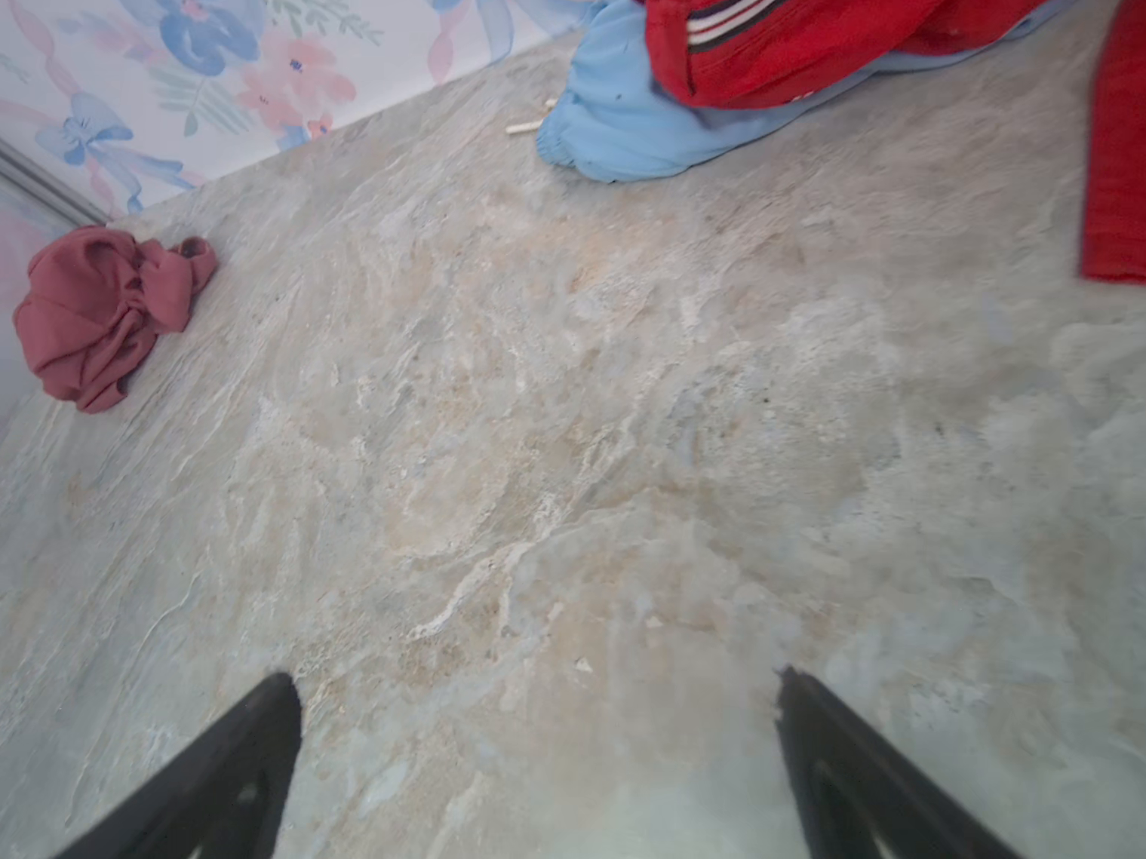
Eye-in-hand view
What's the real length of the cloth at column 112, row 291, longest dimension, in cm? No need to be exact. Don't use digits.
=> seventeen centimetres
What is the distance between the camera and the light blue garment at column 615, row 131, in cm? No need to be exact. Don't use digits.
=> thirty-five centimetres
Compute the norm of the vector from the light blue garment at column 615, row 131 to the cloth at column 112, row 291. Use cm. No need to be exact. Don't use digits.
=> fifty-four centimetres
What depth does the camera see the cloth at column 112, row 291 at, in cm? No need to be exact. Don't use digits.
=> fifty-four centimetres
